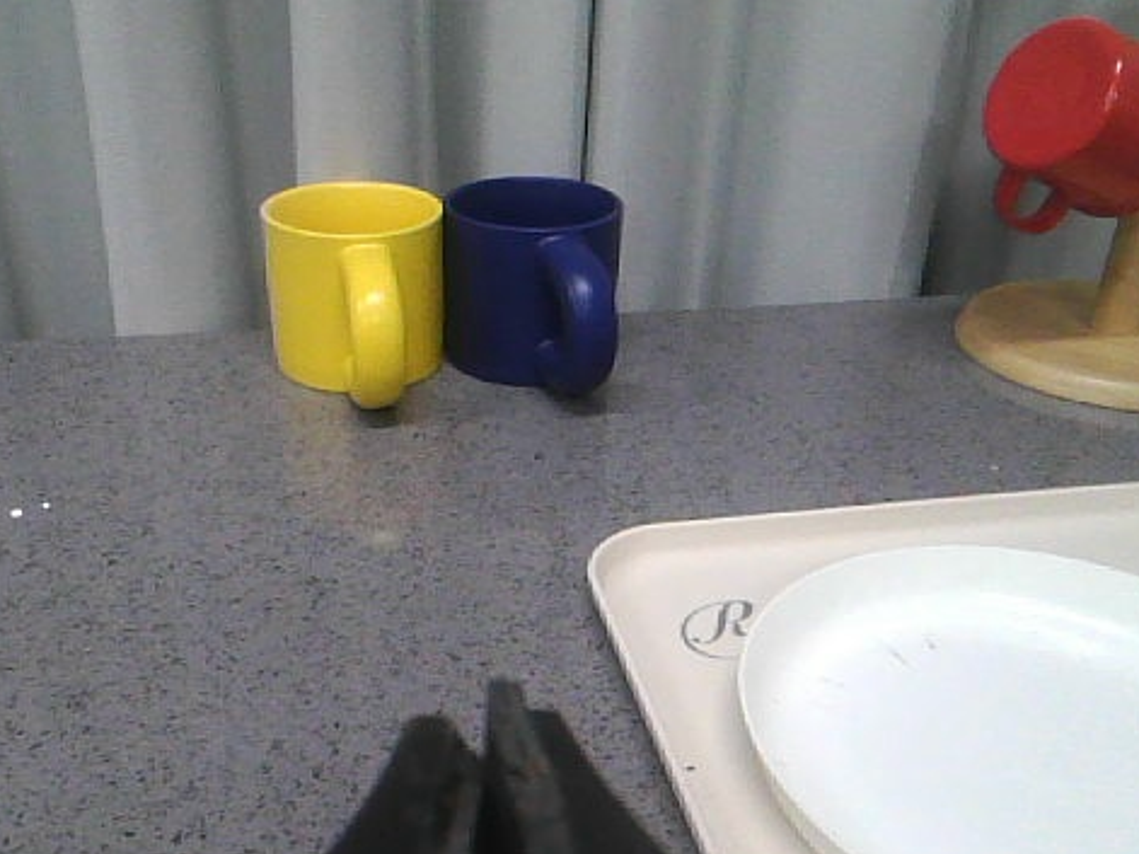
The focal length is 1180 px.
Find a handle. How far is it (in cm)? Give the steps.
Position in the image: (576, 359)
Edges: (576, 395), (580, 238)
Size in the image = √((580 − 576)² + (395 − 238)²) = 157 px
Actual size ≈ 7.2 cm
Distance from the camera = focal length × actual size ÷ size in the image = 1180 × 7.2 ÷ 157 = 54.1 cm
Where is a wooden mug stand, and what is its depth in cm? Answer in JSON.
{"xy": [1118, 344], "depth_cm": 60.6}
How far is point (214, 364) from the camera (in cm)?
61.4
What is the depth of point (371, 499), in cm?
49.8
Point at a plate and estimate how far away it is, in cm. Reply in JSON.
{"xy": [999, 731], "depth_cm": 37.2}
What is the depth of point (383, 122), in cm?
61.3
